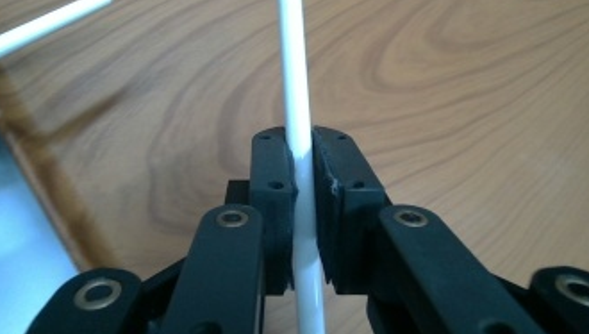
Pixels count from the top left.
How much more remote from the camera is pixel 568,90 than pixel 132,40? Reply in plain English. Compared with pixel 132,40, pixel 568,90 is farther from the lens by 3.4 inches.
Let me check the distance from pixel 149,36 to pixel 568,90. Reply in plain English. The distance separating pixel 149,36 and pixel 568,90 is roughly 8.6 inches.
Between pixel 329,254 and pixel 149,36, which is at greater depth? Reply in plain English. Between pixel 329,254 and pixel 149,36, the greater distance from the camera belongs to pixel 149,36.
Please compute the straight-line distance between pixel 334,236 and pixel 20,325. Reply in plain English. Pixel 334,236 and pixel 20,325 are 3.6 inches apart.
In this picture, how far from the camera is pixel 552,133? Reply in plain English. Seen from the camera, pixel 552,133 lies at a depth of 8.0 inches.
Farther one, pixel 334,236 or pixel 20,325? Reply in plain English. Of the two, pixel 334,236 and pixel 20,325, the farther is pixel 20,325.
